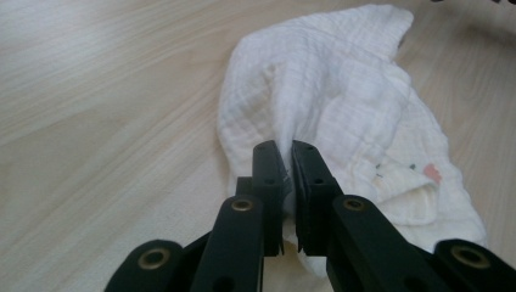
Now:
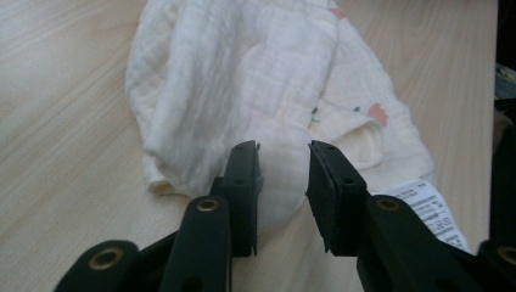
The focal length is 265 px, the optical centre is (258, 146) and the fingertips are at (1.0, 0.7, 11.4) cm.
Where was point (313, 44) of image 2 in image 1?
[387, 100]
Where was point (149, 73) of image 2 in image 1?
[241, 118]
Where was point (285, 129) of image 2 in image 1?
[354, 181]
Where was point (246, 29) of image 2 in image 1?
[330, 83]
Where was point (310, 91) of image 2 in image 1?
[380, 148]
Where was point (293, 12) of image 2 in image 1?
[371, 67]
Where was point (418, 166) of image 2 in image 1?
[470, 231]
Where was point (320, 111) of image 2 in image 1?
[383, 166]
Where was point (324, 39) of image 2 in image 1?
[397, 97]
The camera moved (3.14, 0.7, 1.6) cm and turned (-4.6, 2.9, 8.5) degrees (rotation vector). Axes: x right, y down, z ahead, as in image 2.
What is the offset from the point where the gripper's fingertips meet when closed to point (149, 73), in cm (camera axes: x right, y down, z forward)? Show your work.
Match in image 1: (241, 118)
Lens distortion: small
Corrected for the turn = (241, 118) rotated by (4.6, -2.9, -8.5) degrees = (222, 100)
Parallax in x = 222 − 149 = 73 px
Pixels from centre = 222 − 258 = -36 px
Depth = (focal length × move right − pixels from centre × move ahead) ÷ parallax = (265 × 3.14 − (-36) × 1.6) ÷ 73 = (832.1 − (-57.6)) ÷ 73 = 889.7 ÷ 73 = 12.2 cm
Right of the camera = (x − centre x) × depth ÷ focal length = (149 − 258) × 12.2 ÷ 265 = -5.0 cm
Down from the camera = (y − centre y) × depth ÷ focal length = (73 − 146) × 12.2 ÷ 265 = -3.4 cm
Offset = (right, down, depth) − fingertips = (-5.0, -3.4, 12.2) − (1.0, 0.7, 11.4) = (-6.0, -4.1, 0.8) cm
Between the fingers? no
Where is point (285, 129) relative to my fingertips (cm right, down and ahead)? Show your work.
Match in image 1: (354, 181)
Lens distortion: small
Corrected for the turn = (354, 181) rotated by (4.6, -2.9, -8.5) degrees = (341, 146)
Parallax in x = 341 − 285 = 56 px
Pixels from centre = 341 − 258 = 83 px
Depth = (focal length × move right − pixels from centre × move ahead) ÷ parallax = (265 × 3.14 − 83 × 1.6) ÷ 56 = (832.1 − 132.8) ÷ 56 = 699.3 ÷ 56 = 12.5 cm
Right of the camera = (x − centre x) × depth ÷ focal length = (285 − 258) × 12.5 ÷ 265 = 1.3 cm
Down from the camera = (y − centre y) × depth ÷ focal length = (129 − 146) × 12.5 ÷ 265 = -0.8 cm
Offset = (right, down, depth) − fingertips = (1.3, -0.8, 12.5) − (1.0, 0.7, 11.4) = (0.3, -1.5, 1.1) cm
Between the fingers? no
